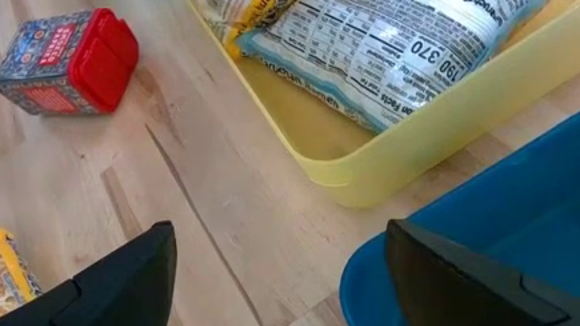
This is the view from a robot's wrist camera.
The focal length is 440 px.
Which half of the photo would you search to find the small red spice box at column 67, row 67, right or left?
left
Turned upside down by a half turn, would the image show the small red spice box at column 67, row 67 in its right half?
yes
